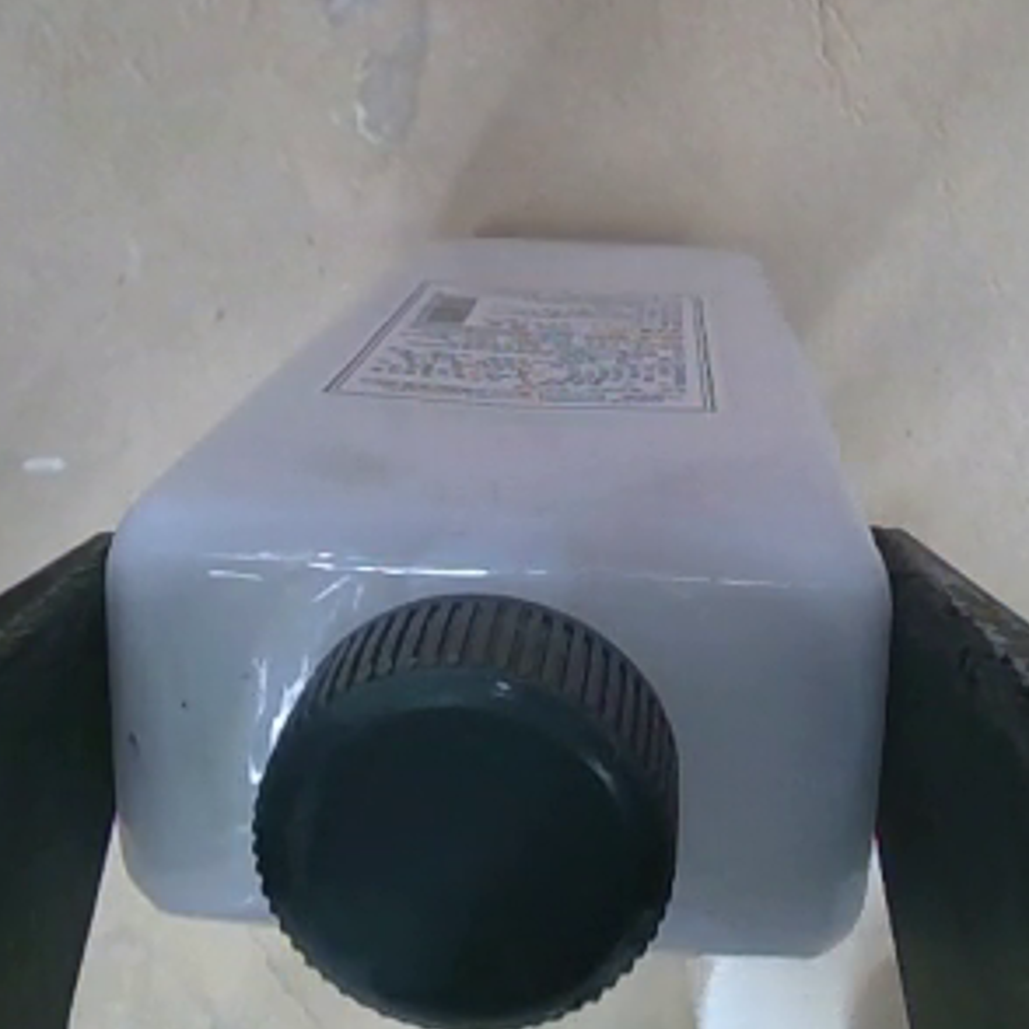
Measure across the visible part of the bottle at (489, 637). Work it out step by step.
Actual size ≈ 6.8 cm
Opposite edges: (113, 637), (887, 637)
Size in pixels = 887 − 113 = 774 px
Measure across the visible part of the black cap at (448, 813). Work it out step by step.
Actual size ≈ 3.2 cm
Opposite edges: (257, 813), (677, 813)
Size in pixels = 677 − 257 = 420 px
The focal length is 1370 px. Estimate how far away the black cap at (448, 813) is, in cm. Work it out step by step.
Distance from the camera = focal length × actual size ÷ size in pixels = 1370 × 3.2 ÷ 420 = 10.4 cm
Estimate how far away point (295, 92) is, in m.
0.295
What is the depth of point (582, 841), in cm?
10.2
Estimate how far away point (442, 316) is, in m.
0.199
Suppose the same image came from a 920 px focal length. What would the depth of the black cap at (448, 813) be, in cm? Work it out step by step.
Distance from the camera = focal length × actual size ÷ size in pixels = 920 × 3.2 ÷ 420 = 7.0 cm
